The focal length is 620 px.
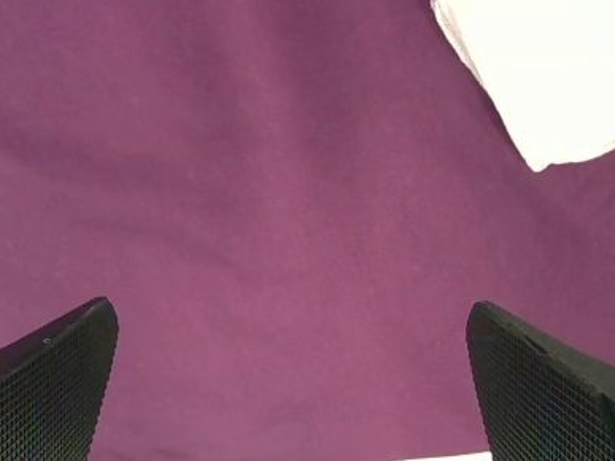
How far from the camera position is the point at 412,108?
0.185m

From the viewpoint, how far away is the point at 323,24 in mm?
173

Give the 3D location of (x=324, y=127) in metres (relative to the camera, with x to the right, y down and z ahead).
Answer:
(0.005, -0.031, 0.187)

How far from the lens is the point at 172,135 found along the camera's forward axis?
0.630 ft

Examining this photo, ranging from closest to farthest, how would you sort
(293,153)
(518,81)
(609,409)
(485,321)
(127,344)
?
(609,409)
(485,321)
(518,81)
(293,153)
(127,344)

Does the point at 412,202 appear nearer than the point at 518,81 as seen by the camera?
No

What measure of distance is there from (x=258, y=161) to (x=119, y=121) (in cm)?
4.5

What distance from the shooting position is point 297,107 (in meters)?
0.184

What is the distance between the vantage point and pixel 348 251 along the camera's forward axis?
0.210 meters

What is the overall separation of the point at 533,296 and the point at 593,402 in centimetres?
13.7

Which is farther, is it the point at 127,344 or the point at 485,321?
the point at 127,344

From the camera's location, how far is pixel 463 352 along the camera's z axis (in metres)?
0.228

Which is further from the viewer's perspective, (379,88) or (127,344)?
(127,344)

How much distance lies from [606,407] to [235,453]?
21.8 centimetres

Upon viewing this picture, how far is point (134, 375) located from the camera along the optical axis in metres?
0.254

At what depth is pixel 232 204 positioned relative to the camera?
203 millimetres

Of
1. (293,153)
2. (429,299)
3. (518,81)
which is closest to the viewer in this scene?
(518,81)

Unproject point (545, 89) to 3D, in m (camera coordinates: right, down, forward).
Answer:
(0.064, -0.038, 0.167)

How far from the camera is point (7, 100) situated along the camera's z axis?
194 mm

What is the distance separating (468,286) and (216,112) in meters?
0.102

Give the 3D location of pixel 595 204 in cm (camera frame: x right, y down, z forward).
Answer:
(9.5, -0.9, 20.6)

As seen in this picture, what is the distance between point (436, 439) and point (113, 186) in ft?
0.526

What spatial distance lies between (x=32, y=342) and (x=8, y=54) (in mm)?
117
